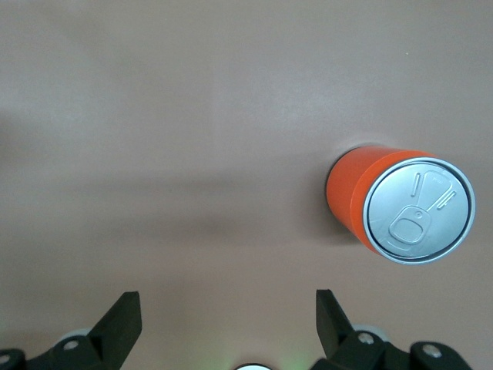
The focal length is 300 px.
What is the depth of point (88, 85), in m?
0.624
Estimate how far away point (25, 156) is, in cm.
65.6
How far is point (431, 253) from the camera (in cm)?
46.4
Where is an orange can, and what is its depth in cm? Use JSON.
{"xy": [406, 202], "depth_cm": 44.9}
